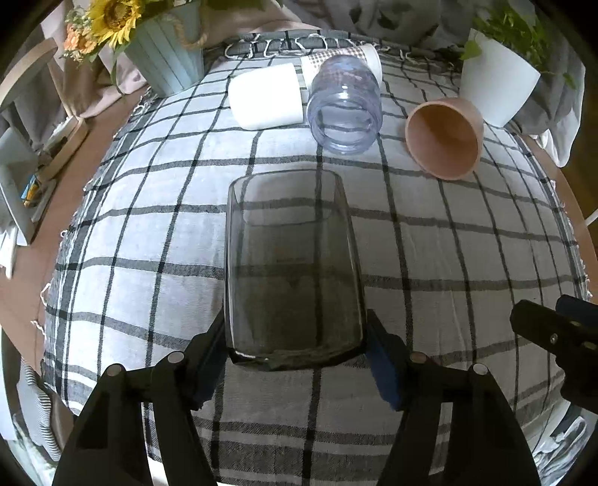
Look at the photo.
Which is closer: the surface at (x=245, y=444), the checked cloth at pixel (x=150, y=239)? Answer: The surface at (x=245, y=444), it seems.
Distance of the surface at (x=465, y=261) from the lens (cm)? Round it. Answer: It's roughly 15 cm from the lens.
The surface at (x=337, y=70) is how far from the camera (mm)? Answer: Its depth is about 149 mm.
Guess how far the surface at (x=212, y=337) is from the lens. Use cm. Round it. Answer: Maybe 9 cm.
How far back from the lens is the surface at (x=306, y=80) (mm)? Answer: Maybe 225 mm.
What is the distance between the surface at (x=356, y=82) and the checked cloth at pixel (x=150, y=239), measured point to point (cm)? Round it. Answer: That's roughly 22 cm.
